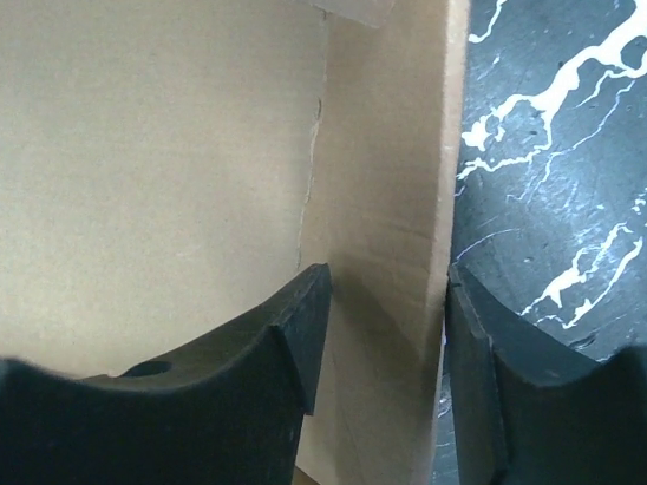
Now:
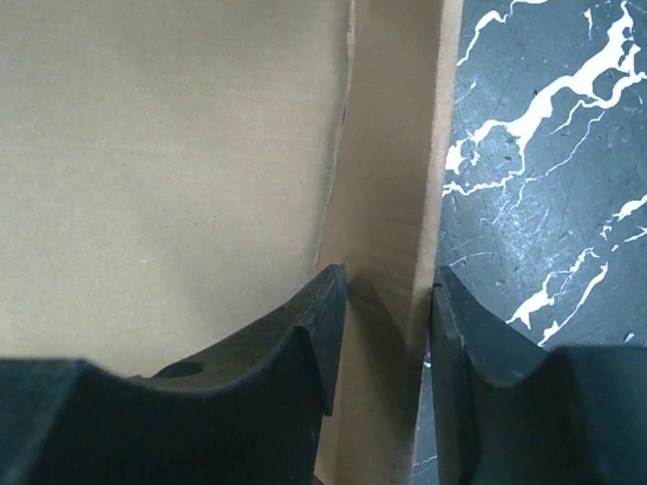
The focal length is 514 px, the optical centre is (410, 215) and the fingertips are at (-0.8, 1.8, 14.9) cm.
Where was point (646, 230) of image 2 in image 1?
out of view
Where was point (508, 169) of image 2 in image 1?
[534, 143]
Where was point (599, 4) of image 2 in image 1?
out of view
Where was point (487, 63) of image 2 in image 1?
[509, 37]
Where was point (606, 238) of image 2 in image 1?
[639, 213]
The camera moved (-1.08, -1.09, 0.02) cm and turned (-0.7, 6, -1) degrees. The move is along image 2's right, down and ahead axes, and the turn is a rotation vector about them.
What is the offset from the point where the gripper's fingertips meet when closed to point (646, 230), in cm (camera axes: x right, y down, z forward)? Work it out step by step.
Match in image 1: out of view, so can't triangulate
Estimated depth ≈ 19.9 cm
Right of the camera = (x - centre x) * depth / focal length = (646 - 410) * 19.9 / 514 = 9.1 cm
Down from the camera = (y - centre y) * depth / focal length = (230 - 215) * 19.9 / 514 = 0.6 cm
From the fingertips = (right, down, depth) - fingertips = (9.1, 0.6, 19.9) - (-0.8, 1.8, 14.9) = (9.9, -1.2, 5.0) cm
Between the fingers? no
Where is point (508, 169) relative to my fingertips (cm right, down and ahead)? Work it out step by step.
Match in image 1: (534, 143)
Lens distortion: small
Without the rotation = (534, 143) rotated by (0.7, -6, 1) degrees = (480, 140)
Disparity in y = 140 - 169 = -29 px
Pixels from centre = 140 - 215 = -75 px
Depth = (focal length * move down - pixels from centre * move ahead) / disparity = (514 * (-1.09) - (-75) * 0.02) / (-29) = (-560.26 - (-1.5)) / (-29) = -558.76 / (-29) = 19.3 cm
Right of the camera = (x - centre x) * depth / focal length = (508 - 410) * 19.3 / 514 = 3.7 cm
Down from the camera = (y - centre y) * depth / focal length = (169 - 215) * 19.3 / 514 = -1.7 cm
From the fingertips = (right, down, depth) - fingertips = (3.7, -1.7, 19.3) - (-0.8, 1.8, 14.9) = (4.5, -3.5, 4.4) cm
Between the fingers? no
